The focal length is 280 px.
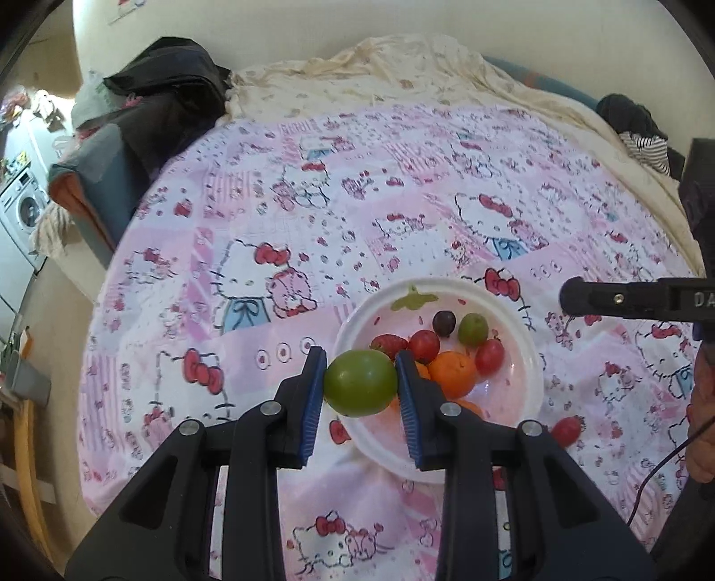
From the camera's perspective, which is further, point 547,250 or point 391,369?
point 547,250

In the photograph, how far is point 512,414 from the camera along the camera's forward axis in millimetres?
204

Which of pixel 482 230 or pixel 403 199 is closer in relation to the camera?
pixel 482 230

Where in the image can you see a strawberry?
[388, 345]

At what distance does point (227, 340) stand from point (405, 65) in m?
1.322

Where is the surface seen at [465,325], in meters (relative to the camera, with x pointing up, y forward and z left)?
(-0.037, 0.250, -0.102)

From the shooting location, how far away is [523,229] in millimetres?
336

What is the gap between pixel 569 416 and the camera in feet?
0.626

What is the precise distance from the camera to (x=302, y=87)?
2.838 ft

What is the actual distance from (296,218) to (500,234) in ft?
0.905

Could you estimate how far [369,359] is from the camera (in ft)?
0.361

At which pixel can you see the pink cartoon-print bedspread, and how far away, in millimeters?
[268, 215], 351 millimeters

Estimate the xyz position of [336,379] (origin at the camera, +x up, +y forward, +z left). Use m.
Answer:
(-0.037, 0.105, 0.009)

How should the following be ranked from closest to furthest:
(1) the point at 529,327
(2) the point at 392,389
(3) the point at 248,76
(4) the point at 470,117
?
(2) the point at 392,389
(1) the point at 529,327
(4) the point at 470,117
(3) the point at 248,76

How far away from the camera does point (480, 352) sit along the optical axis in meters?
0.236

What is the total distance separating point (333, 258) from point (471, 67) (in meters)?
1.291

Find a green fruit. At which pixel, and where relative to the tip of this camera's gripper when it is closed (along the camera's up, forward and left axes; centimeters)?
(360, 383), offset (-0.3, -2.8, -0.1)

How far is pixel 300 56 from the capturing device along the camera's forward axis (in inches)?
39.30

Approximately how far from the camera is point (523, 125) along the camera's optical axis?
630mm

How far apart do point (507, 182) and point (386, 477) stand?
1.564 feet

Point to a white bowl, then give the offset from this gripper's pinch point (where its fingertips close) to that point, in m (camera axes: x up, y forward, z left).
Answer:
[532,358], offset (-0.035, 0.094, -0.169)
